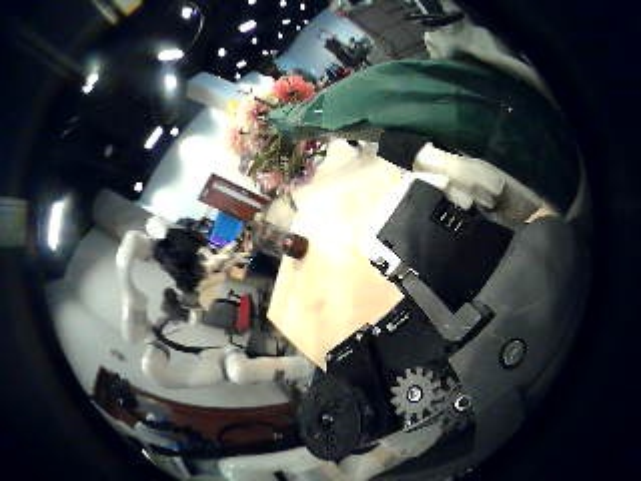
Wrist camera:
<question>Could you estimate how far the spot at pixel (191,259) is from the camera (centimetres)? Answer in a sentence.</question>
<answer>The range from the camera to the spot at pixel (191,259) is 24 cm.</answer>
<question>I'm trying to tell which is farther from the camera, the spot at pixel (209,203) or the spot at pixel (293,367). Answer in a sentence.</question>
<answer>Of the spot at pixel (209,203) and the spot at pixel (293,367), the more remote from the camera is the spot at pixel (209,203).</answer>
<question>How far does the camera sit from the spot at pixel (233,193) (centimetres)? Answer in a sentence.</question>
<answer>The range from the camera to the spot at pixel (233,193) is 376 cm.</answer>
